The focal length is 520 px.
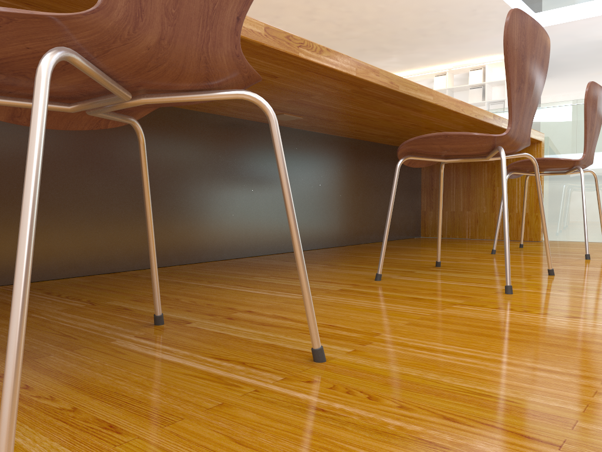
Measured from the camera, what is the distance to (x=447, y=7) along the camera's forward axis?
702 cm

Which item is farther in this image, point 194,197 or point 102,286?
point 194,197

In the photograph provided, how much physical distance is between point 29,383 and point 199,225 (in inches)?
51.5

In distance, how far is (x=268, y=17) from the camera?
759cm

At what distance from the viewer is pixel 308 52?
124 centimetres

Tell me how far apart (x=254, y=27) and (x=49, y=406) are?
83cm

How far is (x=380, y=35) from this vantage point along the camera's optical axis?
806 centimetres

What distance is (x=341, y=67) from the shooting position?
4.44 ft

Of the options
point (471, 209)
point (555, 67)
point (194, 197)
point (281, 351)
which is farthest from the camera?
point (555, 67)

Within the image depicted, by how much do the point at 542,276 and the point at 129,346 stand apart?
122 cm

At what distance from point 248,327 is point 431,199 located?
2597 millimetres

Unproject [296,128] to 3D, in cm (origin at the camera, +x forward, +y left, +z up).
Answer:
(236, 2, 44)

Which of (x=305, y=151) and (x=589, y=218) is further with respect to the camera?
(x=589, y=218)

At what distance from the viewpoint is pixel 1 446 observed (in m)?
0.40

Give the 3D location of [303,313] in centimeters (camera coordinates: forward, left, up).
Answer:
(103, -1, -17)

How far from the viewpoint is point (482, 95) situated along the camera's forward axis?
30.8ft

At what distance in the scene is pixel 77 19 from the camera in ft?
1.59

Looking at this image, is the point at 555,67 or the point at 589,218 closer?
the point at 589,218

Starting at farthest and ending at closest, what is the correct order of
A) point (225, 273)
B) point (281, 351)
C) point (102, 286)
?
point (225, 273), point (102, 286), point (281, 351)

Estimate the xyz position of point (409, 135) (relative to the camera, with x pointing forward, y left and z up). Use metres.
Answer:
(2.60, -0.54, 0.45)

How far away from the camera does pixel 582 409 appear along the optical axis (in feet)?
1.79

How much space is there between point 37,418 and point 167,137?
1386 millimetres

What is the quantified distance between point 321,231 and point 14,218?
55.5 inches
